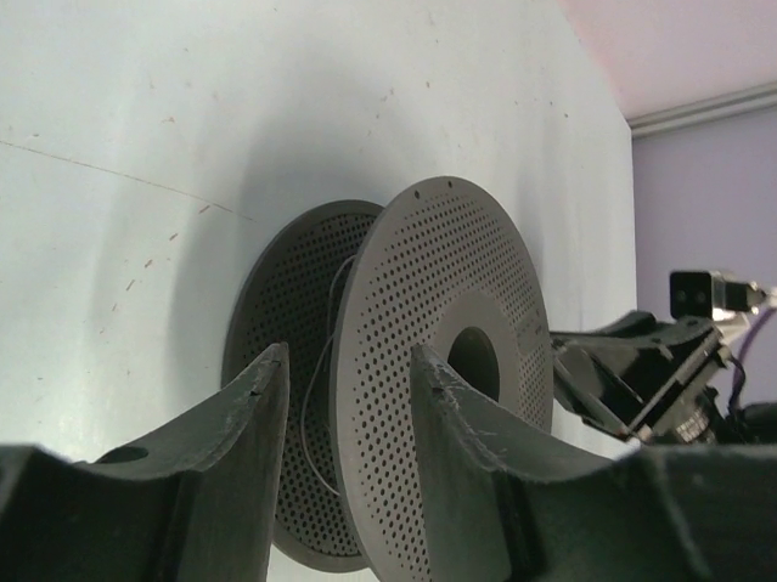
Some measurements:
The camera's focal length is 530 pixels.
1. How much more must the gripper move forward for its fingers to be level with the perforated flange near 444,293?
approximately 0.068 m
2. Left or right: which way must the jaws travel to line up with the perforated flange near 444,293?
right
